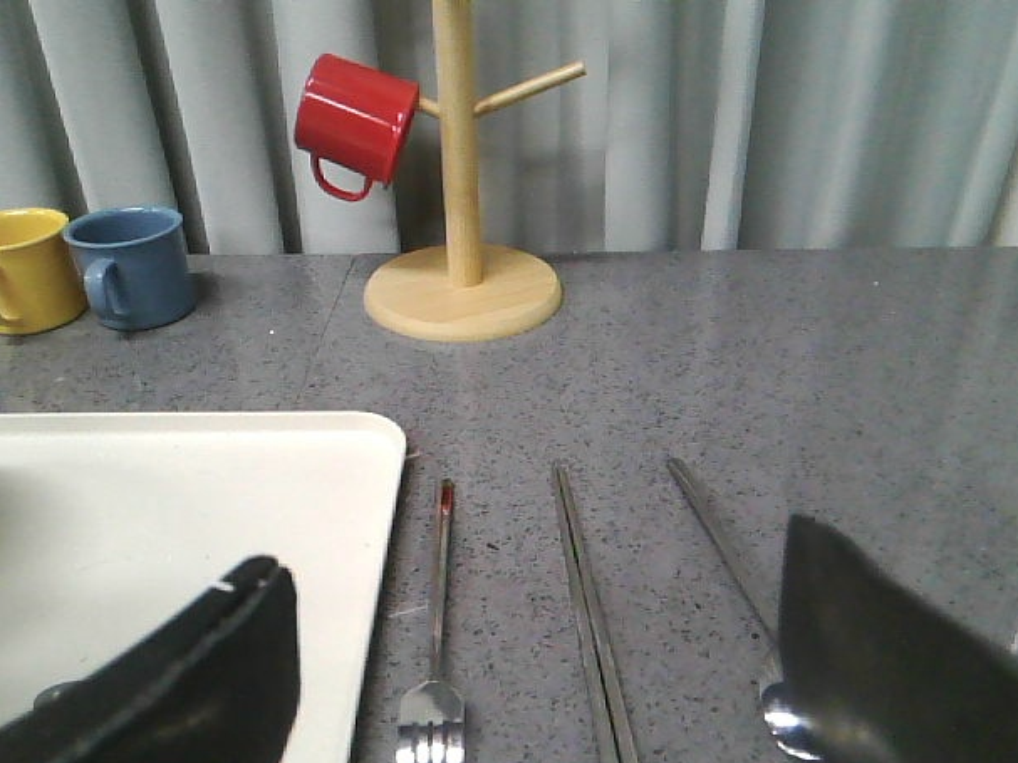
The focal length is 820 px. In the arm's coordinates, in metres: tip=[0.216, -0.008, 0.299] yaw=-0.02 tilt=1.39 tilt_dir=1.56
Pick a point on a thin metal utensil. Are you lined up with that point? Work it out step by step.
Thin metal utensil: pixel (594, 633)
Going straight down, the gripper lands: below the picture
Offset right in the picture ≈ 0.013 m
Offset up in the picture ≈ 0.165 m
Picture right, in the arm's axes = (cos(yaw), sin(yaw)) = (cos(-0.02), sin(-0.02)) = (1.000, -0.020)
Picture up, in the arm's axes = (-sin(yaw), cos(yaw)) = (0.020, 1.000)
Move = offset right × picture right + offset up × picture up = 0.013 × (1.000, -0.020) + 0.165 × (0.020, 1.000) = (0.016, 0.165) m
New position = tip + move = (0.216, -0.008) + (0.016, 0.165) = (0.232, 0.157) m
Distance to move = √(0.016² + 0.165²) = 0.166 m
Lined up (within 0.02 m)? 0.166 ≥ 0.02, so no
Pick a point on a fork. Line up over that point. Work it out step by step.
Fork: pixel (430, 750)
Going straight down, the gripper lands: below the picture
Offset right in the picture ≈ -0.051 m
Offset up in the picture ≈ 0.109 m
Picture right, in the arm's axes = (cos(yaw), sin(yaw)) = (cos(-0.02), sin(-0.02)) = (1.000, -0.020)
Picture up, in the arm's axes = (-sin(yaw), cos(yaw)) = (0.020, 1.000)
Move = offset right × picture right + offset up × picture up = -0.051 × (1.000, -0.020) + 0.109 × (0.020, 1.000) = (-0.049, 0.110) m
New position = tip + move = (0.216, -0.008) + (-0.049, 0.110) = (0.167, 0.102) m
Distance to move = √((-0.049)² + 0.110²) = 0.120 m
Lined up before moving (within 0.02 m)? 0.120 ≥ 0.02, so no
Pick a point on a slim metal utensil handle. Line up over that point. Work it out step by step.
Slim metal utensil handle: pixel (445, 495)
Going straight down, the gripper lands: below the picture
Offset right in the picture ≈ -0.059 m
Offset up in the picture ≈ 0.254 m
Picture right, in the arm's axes = (cos(yaw), sin(yaw)) = (cos(-0.02), sin(-0.02)) = (1.000, -0.020)
Picture up, in the arm's axes = (-sin(yaw), cos(yaw)) = (0.020, 1.000)
Move = offset right × picture right + offset up × picture up = -0.059 × (1.000, -0.020) + 0.254 × (0.020, 1.000) = (-0.054, 0.255) m
New position = tip + move = (0.216, -0.008) + (-0.054, 0.255) = (0.162, 0.247) m
Distance to move = √((-0.054)² + 0.255²) = 0.261 m
Lined up before moving (within 0.02 m)? 0.261 ≥ 0.02, so no
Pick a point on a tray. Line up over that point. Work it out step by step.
Tray: pixel (128, 510)
Going straight down, the gripper lands: below the picture
Offset right in the picture ≈ -0.217 m
Offset up in the picture ≈ 0.243 m
Picture right, in the arm's axes = (cos(yaw), sin(yaw)) = (cos(-0.02), sin(-0.02)) = (1.000, -0.020)
Picture up, in the arm's axes = (-sin(yaw), cos(yaw)) = (0.020, 1.000)
Move = offset right × picture right + offset up × picture up = -0.217 × (1.000, -0.020) + 0.243 × (0.020, 1.000) = (-0.212, 0.247) m
New position = tip + move = (0.216, -0.008) + (-0.212, 0.247) = (0.004, 0.239) m
Distance to move = √((-0.212)² + 0.247²) = 0.326 m
Lined up before moving (within 0.02 m)? 0.326 ≥ 0.02, so no
